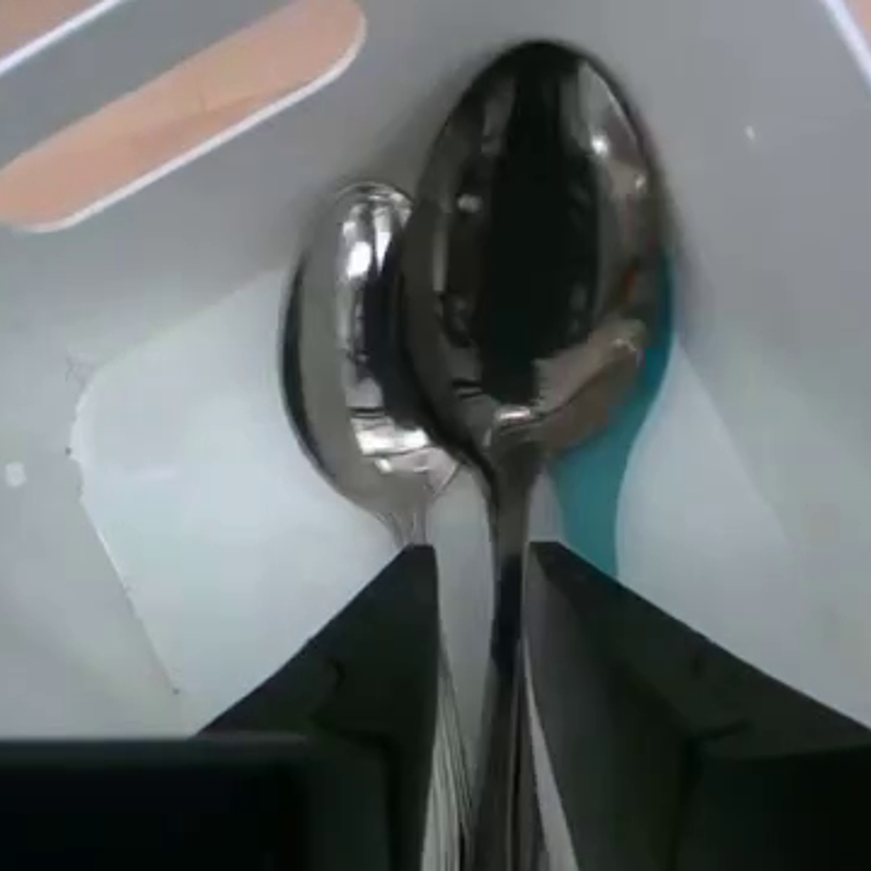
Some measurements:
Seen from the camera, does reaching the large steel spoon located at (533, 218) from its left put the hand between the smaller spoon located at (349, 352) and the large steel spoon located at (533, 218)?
yes
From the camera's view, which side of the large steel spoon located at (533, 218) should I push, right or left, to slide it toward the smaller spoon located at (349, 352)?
right
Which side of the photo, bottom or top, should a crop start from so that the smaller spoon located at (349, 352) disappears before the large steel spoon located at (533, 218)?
bottom
